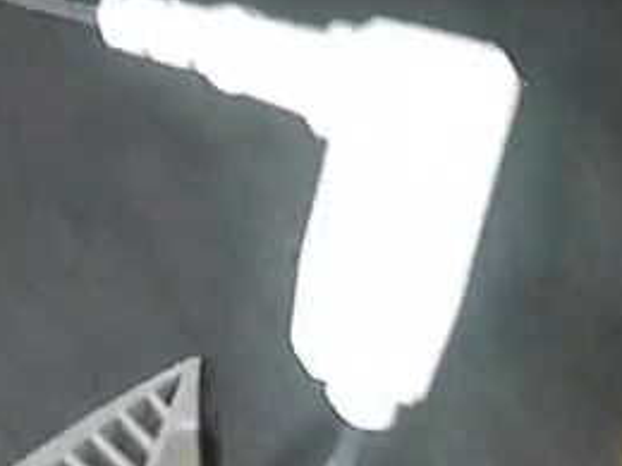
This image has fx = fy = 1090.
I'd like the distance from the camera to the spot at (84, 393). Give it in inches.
about 7.2 in
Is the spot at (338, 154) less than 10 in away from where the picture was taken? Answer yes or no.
yes
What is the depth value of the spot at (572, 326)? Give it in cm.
about 17.3 cm
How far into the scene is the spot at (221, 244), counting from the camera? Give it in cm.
about 17.3 cm
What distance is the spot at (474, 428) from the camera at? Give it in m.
about 0.179 m
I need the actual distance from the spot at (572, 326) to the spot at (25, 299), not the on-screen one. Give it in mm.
about 89 mm
